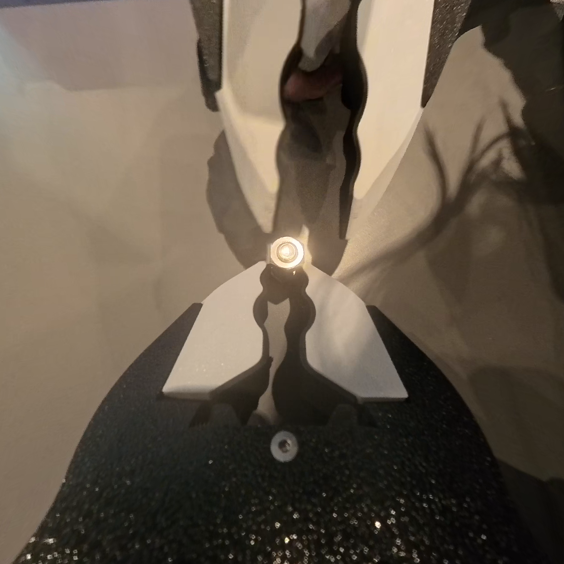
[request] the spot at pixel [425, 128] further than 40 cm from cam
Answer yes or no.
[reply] no
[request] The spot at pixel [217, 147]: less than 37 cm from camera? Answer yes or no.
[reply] yes
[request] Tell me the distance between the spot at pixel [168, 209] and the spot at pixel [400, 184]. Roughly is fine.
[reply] ~16 cm
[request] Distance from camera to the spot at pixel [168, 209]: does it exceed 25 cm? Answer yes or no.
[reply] no
